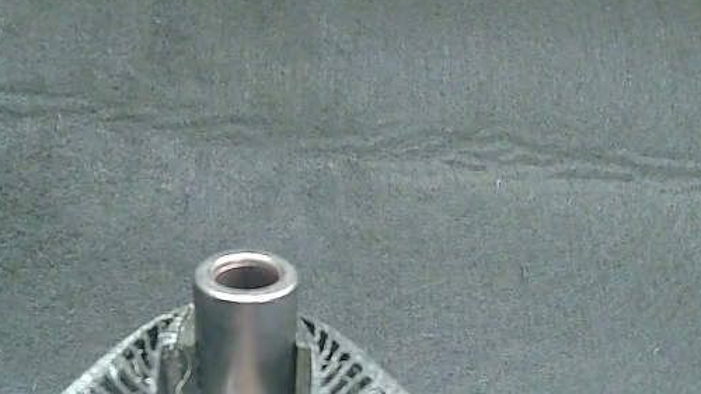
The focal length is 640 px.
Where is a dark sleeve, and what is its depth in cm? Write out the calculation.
Location: (244, 365)
Opposite edges: (195, 353), (295, 359)
Apparent span = √((295 - 195)² + (359 - 353)²) = 100 px
Actual span ≈ 1.9 cm
Distance from the camera = focal length · actual span / apparent span = 640 · 1.9 / 100 = 12.2 cm
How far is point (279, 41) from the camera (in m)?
0.269
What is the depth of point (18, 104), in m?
0.237
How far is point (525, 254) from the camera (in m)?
0.269
